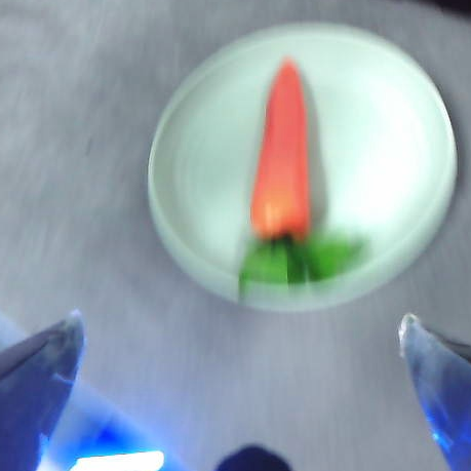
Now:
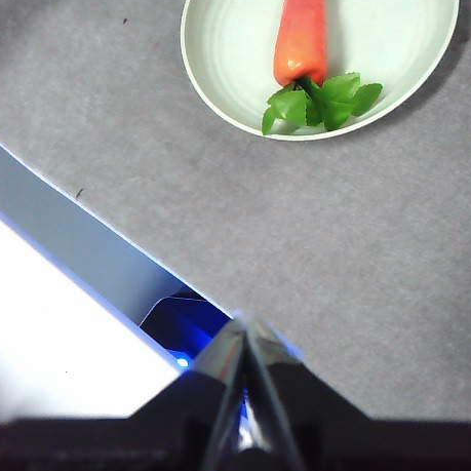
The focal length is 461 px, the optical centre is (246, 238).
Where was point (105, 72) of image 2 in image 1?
[64, 204]
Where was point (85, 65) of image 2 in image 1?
[43, 194]
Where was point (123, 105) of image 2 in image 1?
[83, 243]
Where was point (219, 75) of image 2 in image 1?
[190, 215]
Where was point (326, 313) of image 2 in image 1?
out of view
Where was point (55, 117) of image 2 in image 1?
[6, 253]
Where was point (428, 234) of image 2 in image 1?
hidden
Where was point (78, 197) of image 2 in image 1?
hidden
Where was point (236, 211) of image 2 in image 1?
[208, 380]
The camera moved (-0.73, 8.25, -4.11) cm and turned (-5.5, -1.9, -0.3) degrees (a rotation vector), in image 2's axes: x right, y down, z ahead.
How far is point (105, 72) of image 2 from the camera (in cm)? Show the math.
In image 1: (64, 204)
Lens distortion: small
Without the rotation = (64, 204) rotated by (5.5, 1.9, 0.3) degrees = (80, 159)
Shift in y = 159 - 72 = 87 px
Pixels from centre = 159 - 238 = -79 px
Depth = (focal length × move down - pixels from centre × move ahead) / shift = (461 × 8.25 - (-79) × (-4.11)) / 87 = (3803.25 - 324.69) / 87 = 3478.56 / 87 = 40.0 cm
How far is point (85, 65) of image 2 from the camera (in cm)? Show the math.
In image 1: (43, 194)
Lens distortion: small
Without the rotation = (43, 194) rotated by (5.5, 1.9, 0.3) degrees = (59, 149)
Shift in y = 149 - 65 = 84 px
Pixels from centre = 149 - 238 = -89 px
Depth = (focal length × move down - pixels from centre × move ahead) / shift = (461 × 8.25 - (-89) × (-4.11)) / 84 = (3803.25 - 365.79) / 84 = 3437.46 / 84 = 40.9 cm
